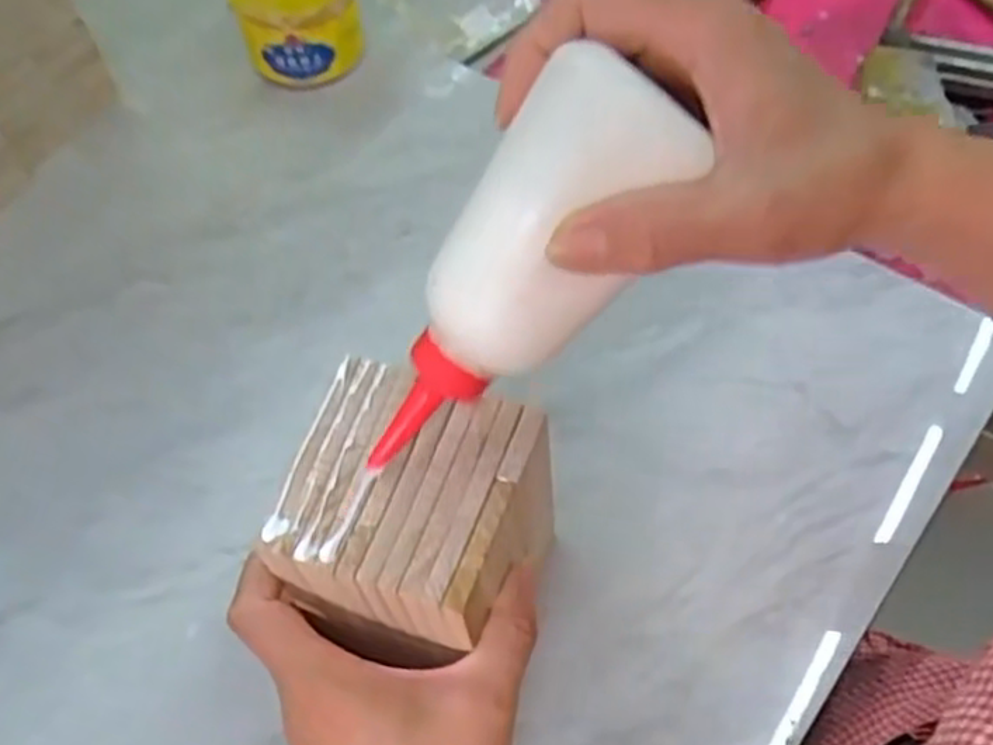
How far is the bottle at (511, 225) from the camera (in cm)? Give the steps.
Opposite edges: (657, 84), (367, 466)
True size: about 15.4 cm
Size in pixels = sqrt((657 - 367)^2 + (466 - 84)^2) = 480 px
Focal length: about 930 px
Depth = focal length * true size / size in pixels = 930 * 15.4 / 480 = 29.8 cm
